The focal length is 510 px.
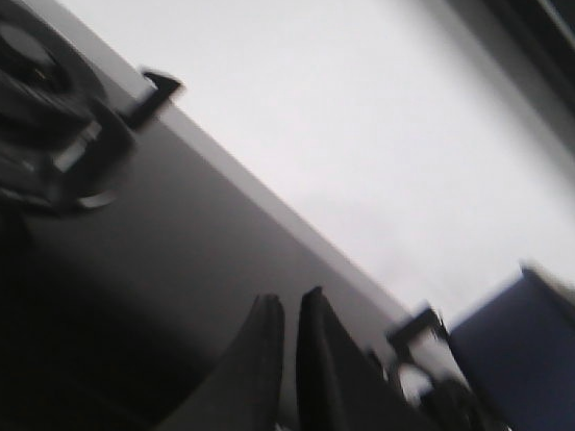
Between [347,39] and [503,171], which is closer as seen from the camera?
[347,39]

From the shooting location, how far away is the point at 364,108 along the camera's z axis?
1.920 feet

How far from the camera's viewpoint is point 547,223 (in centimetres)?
66.3

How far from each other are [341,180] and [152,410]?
17.03 inches

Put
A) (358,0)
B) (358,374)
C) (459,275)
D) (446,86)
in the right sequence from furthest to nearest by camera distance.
1. (459,275)
2. (446,86)
3. (358,0)
4. (358,374)

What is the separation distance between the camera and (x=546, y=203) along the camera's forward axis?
0.652 m

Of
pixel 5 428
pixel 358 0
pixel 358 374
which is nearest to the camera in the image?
pixel 358 374

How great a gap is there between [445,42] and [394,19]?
6.4cm

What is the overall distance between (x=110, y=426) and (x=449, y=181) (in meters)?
0.520

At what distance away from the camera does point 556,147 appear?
620 millimetres

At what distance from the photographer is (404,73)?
0.573 m

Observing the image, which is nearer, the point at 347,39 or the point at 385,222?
the point at 347,39

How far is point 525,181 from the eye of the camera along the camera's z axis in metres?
0.637

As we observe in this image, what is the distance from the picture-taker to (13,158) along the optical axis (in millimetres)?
253

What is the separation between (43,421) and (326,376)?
0.142 metres

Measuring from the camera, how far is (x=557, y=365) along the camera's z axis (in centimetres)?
31.4

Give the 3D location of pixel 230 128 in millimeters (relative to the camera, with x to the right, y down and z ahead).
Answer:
(-65, -99, 578)

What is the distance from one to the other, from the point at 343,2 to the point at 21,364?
1.556ft

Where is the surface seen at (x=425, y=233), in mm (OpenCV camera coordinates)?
(177, 23, 656)

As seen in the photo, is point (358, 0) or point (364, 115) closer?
point (358, 0)

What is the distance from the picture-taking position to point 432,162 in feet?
2.030

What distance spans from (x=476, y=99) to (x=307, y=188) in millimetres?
225

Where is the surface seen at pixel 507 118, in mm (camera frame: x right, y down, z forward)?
(262, -116, 601)
